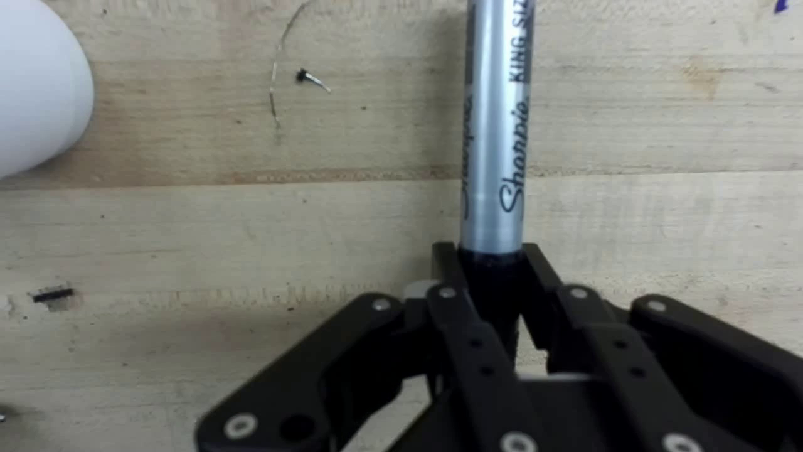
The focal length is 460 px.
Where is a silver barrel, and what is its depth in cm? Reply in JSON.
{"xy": [495, 151], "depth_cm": 14.5}
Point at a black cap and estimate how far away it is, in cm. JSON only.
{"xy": [492, 285], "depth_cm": 15.2}
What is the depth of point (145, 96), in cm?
17.0
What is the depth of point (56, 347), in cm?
20.2
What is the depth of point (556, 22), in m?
0.171
